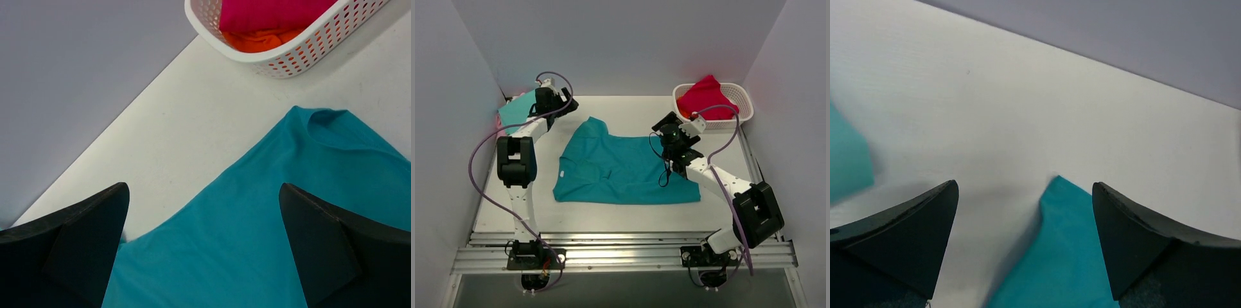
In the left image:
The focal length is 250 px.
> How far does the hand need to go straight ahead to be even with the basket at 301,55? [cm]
18.8 centimetres.
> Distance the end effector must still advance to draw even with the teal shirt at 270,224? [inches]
1.7 inches.
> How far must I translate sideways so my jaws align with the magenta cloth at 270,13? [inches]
Right 3.5 inches.
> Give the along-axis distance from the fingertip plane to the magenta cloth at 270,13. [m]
0.266 metres.
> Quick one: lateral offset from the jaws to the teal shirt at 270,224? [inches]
Right 3.2 inches.
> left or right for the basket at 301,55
Right.
